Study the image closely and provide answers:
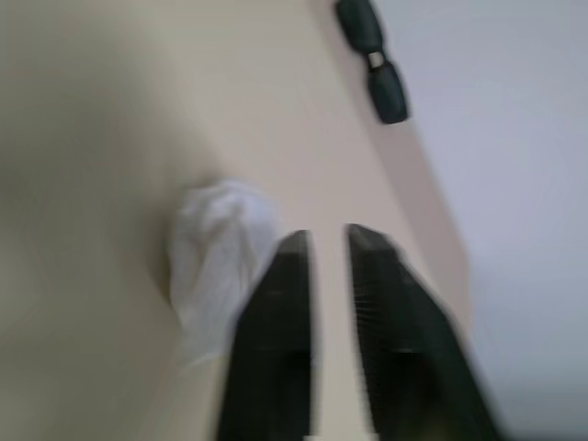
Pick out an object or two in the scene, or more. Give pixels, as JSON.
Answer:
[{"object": "crumpled white wad", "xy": [216, 258]}]

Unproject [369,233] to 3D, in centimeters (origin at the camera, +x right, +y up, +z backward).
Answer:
(1.9, -0.3, -8.6)

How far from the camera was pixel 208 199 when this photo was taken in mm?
136

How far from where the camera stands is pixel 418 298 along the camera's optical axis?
0.07m

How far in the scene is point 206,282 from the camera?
0.13 meters

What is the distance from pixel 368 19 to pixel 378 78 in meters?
0.06

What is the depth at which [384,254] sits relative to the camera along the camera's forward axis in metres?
0.08

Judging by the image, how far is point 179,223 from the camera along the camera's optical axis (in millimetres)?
132

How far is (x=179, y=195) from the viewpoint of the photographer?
5.46 inches

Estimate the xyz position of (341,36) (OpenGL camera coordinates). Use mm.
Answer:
(56, 199, -390)

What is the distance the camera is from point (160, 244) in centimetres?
12.5

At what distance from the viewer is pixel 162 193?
13.3 centimetres

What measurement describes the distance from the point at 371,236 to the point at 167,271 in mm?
74
